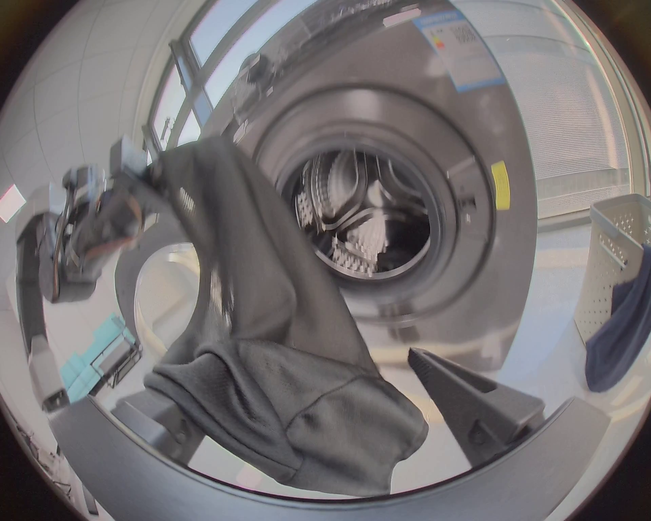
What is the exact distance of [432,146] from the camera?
169 mm

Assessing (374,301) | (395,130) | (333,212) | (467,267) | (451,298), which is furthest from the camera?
(333,212)

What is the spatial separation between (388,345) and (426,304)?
0.591 ft

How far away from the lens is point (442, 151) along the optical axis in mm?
167

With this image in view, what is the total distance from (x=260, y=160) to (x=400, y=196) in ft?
1.259

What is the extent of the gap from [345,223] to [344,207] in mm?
59

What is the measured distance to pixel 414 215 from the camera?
489 millimetres

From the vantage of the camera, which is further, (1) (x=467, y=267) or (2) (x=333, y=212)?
(2) (x=333, y=212)

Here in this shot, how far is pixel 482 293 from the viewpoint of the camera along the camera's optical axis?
22.1 cm

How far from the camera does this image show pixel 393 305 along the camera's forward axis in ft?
1.083

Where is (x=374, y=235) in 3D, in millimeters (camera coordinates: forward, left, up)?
(594, -168, 86)

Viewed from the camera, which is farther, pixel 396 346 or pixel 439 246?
pixel 396 346

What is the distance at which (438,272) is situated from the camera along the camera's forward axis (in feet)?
0.821

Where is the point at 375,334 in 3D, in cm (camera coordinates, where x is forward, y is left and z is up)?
(40.4, -12.2, -18.2)

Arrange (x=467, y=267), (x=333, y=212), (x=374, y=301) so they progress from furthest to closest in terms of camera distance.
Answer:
(x=333, y=212) > (x=374, y=301) > (x=467, y=267)

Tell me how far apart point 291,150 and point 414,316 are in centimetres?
38.0

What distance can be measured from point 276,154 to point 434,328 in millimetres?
449

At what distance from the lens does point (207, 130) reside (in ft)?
0.975

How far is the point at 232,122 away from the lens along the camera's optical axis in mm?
254

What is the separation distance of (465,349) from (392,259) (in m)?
0.269

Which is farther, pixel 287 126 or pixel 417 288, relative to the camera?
pixel 417 288

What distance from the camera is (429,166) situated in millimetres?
185

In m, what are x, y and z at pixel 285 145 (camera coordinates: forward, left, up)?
(0.259, 0.068, 0.194)
